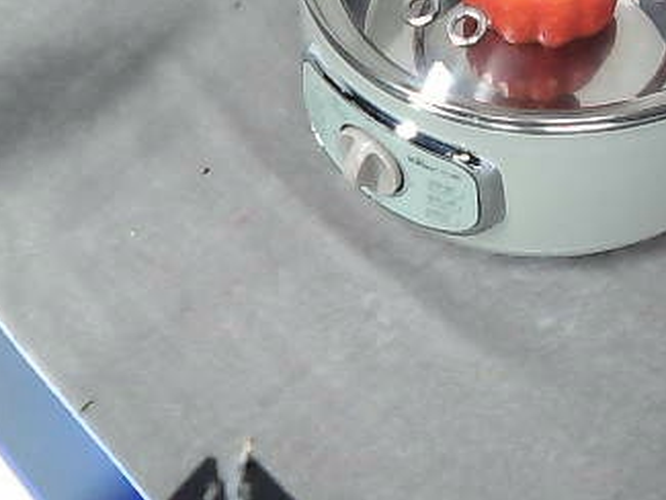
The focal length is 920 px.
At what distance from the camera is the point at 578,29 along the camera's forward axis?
486 mm

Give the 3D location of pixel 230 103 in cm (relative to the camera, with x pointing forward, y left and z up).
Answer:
(57.6, 6.4, 9.1)

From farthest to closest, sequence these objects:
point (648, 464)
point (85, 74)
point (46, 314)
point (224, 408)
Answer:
point (85, 74), point (46, 314), point (224, 408), point (648, 464)

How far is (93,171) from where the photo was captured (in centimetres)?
56.7

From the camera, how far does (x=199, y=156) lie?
562 mm

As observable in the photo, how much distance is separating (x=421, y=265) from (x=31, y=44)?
1.017 feet

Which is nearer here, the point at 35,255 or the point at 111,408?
the point at 111,408

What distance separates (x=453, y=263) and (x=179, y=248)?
0.515 feet

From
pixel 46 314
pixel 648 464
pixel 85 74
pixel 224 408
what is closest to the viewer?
pixel 648 464

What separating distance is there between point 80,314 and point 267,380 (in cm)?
11.9

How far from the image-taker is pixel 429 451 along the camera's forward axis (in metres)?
0.468

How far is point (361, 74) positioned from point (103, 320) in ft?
0.704

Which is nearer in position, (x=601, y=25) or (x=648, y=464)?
(x=648, y=464)

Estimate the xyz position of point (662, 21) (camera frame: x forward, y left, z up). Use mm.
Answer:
(530, -175, 122)

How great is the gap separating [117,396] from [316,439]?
11.4cm

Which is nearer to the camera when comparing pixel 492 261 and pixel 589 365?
pixel 589 365

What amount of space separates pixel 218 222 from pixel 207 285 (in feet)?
0.134

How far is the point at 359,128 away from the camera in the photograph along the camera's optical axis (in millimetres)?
436

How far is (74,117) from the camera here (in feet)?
1.924

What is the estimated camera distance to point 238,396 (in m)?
0.493

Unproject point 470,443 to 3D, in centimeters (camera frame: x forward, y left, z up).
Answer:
(46.8, -6.8, -9.7)

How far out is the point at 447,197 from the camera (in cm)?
43.4

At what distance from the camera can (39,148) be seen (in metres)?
0.579
